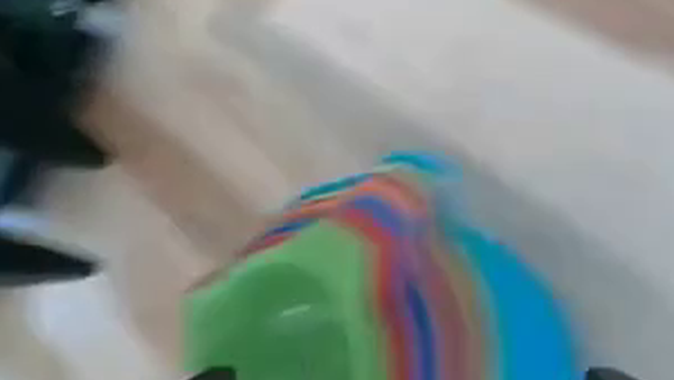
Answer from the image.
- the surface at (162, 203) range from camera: 12 in
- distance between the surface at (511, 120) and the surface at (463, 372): 3 in
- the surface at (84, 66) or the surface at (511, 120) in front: the surface at (511, 120)
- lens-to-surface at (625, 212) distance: 7 in
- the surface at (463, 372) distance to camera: 6 in
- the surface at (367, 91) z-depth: 9 in
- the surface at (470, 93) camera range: 9 in
